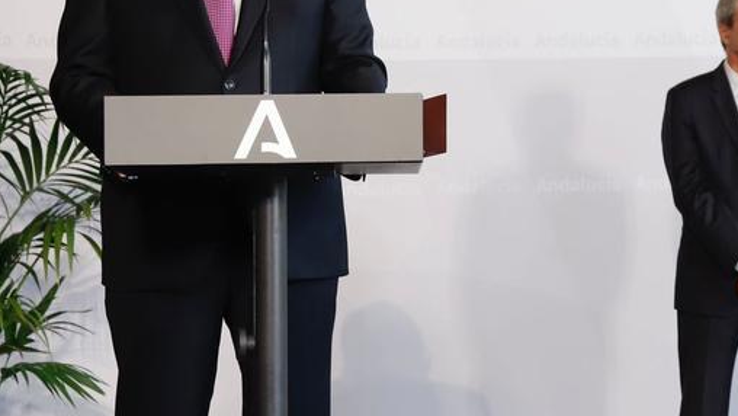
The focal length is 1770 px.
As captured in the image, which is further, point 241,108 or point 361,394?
point 361,394

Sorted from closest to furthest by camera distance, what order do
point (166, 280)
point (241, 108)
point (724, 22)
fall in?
1. point (241, 108)
2. point (166, 280)
3. point (724, 22)

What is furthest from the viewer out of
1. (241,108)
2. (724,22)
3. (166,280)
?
(724,22)

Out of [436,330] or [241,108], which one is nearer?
[241,108]

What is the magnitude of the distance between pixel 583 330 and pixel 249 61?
3.10m

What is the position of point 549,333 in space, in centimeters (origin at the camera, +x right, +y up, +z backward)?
(62, -43, -608)

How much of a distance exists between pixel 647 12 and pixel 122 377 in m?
3.25

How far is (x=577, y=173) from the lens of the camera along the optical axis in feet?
19.9

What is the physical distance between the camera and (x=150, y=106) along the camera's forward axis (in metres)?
2.58

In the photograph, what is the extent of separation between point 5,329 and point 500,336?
163 centimetres

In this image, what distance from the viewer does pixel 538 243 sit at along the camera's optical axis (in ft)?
20.0

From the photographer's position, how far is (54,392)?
5785 millimetres

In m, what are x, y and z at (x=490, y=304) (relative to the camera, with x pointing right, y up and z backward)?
(0.42, -0.33, -6.09)

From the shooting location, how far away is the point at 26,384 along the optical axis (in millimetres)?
5935

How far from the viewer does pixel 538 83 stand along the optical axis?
6.10 metres

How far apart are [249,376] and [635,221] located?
3244mm

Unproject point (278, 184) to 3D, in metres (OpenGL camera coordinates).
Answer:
(-0.14, 0.04, -2.76)

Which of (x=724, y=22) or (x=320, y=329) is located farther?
(x=724, y=22)

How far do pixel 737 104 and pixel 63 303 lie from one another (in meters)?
2.39

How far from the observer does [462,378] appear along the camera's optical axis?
20.0 ft

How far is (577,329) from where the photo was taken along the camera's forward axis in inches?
239

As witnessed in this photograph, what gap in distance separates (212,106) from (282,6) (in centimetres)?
72

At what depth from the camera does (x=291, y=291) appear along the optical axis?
3255mm
